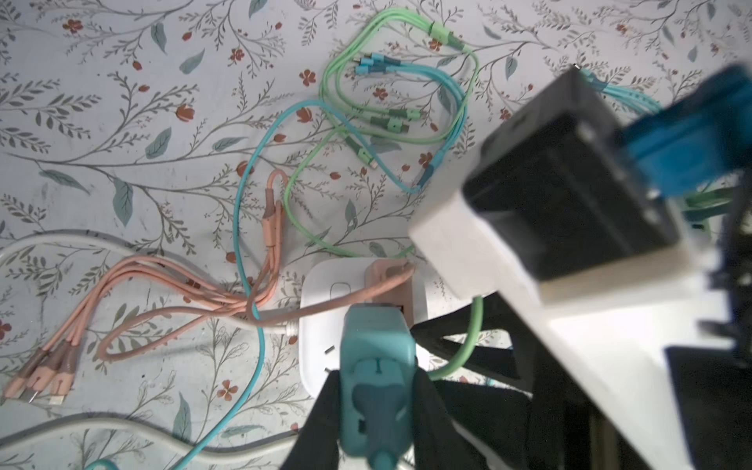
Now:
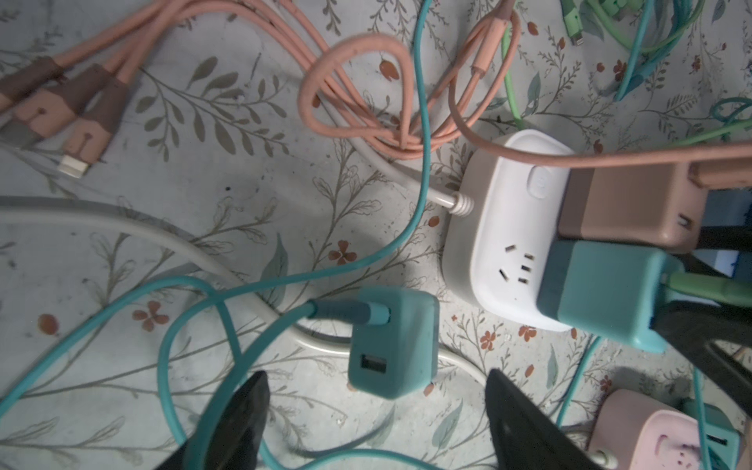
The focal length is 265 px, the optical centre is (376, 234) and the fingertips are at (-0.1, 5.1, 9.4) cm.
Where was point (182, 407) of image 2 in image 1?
out of view
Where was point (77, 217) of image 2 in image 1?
[62, 428]
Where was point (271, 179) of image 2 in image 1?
[169, 359]
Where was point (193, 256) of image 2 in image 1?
[127, 427]
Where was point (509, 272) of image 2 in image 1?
[332, 367]
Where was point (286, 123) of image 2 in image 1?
[172, 320]
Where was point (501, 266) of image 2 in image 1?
[325, 365]
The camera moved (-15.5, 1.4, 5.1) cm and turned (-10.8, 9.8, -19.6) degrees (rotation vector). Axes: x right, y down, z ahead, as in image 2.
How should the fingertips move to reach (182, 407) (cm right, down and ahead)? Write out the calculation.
Same point in image 1: out of view, so can't triangulate
Estimated depth ≈ 12.0 cm
Right of the camera ≈ -8.8 cm
Down from the camera ≈ 7.4 cm
From the fingertips = (right, down, depth) - fingertips = (-8.8, 7.4, 12.0) - (-0.1, 5.1, 9.4) = (-8.7, 2.3, 2.6) cm
Between the fingers? no
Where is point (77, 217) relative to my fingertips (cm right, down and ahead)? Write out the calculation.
Same point in image 1: (62, 428)
Lens distortion: small
Corrected for the turn = (62, 428) rotated by (10.8, -9.8, 19.6) degrees = (-90, 263)
Parallax in x = -90 - 77 = -167 px
Pixels from centre = -90 - 376 = -466 px
Depth = (focal length · move right - pixels from centre · move ahead) / parallax = (265 · (-15.5) - (-466) · 5.1) / (-167) = (-4107.5 - (-2376.6)) / (-167) = -1730.9 / (-167) = 10.4 cm
Right of the camera = (x - centre x) · depth / focal length = (77 - 376) · 10.4 / 265 = -11.7 cm
Down from the camera = (y - centre y) · depth / focal length = (217 - 234) · 10.4 / 265 = -0.7 cm
From the fingertips = (right, down, depth) - fingertips = (-11.7, -0.7, 10.4) - (-0.1, 5.1, 9.4) = (-11.6, -5.8, 1.0) cm
Between the fingers? no
